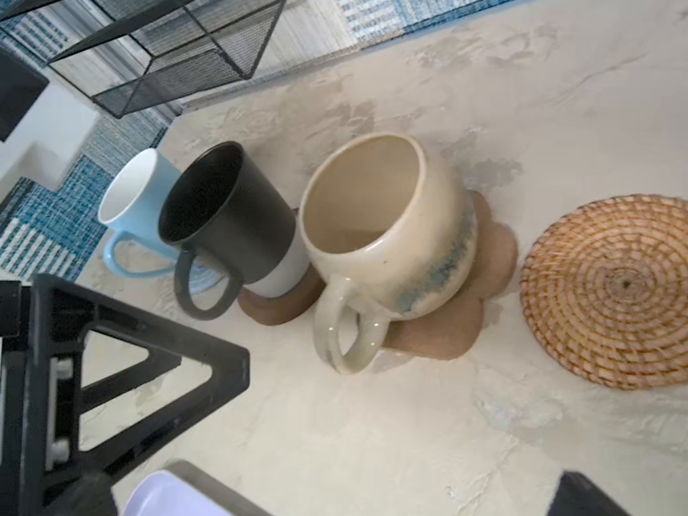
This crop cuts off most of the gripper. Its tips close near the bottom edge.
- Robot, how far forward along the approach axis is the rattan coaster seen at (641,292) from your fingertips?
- 13.6 cm
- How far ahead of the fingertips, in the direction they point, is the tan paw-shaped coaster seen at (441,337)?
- 16.8 cm
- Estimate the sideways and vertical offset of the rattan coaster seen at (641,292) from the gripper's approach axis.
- Right by 16.3 cm, down by 3.8 cm
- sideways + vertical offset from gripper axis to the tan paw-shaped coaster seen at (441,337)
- Right by 7.1 cm, down by 8.8 cm
